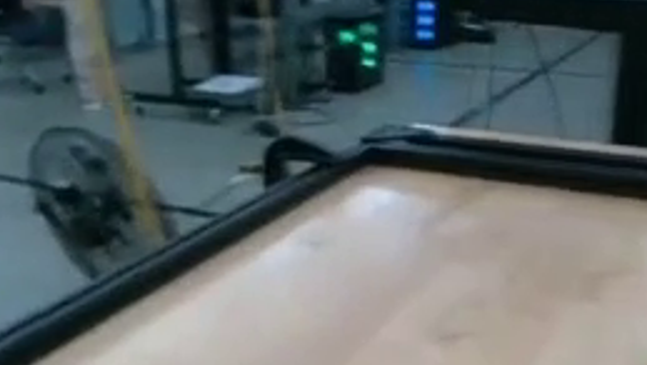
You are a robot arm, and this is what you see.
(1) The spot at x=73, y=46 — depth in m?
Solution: approximately 4.463m
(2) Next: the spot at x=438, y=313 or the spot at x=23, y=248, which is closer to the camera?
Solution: the spot at x=438, y=313
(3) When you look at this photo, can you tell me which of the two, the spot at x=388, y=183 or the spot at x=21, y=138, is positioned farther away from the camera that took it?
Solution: the spot at x=21, y=138
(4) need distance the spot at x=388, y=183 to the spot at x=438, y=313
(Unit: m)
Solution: approximately 0.274m
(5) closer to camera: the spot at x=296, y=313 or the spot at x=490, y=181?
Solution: the spot at x=296, y=313
